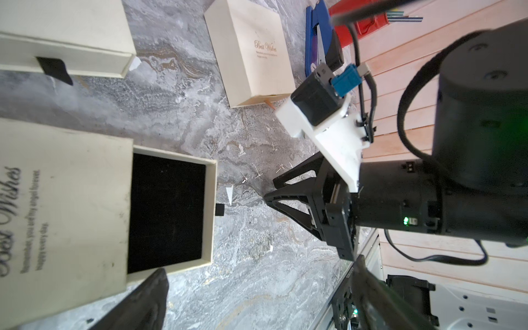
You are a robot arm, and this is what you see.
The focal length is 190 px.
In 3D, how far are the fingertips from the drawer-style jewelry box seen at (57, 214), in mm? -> 96
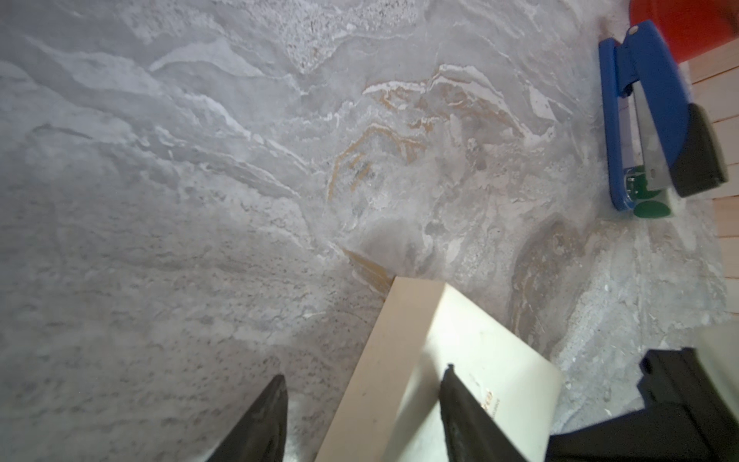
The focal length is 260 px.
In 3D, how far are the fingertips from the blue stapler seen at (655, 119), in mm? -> 314
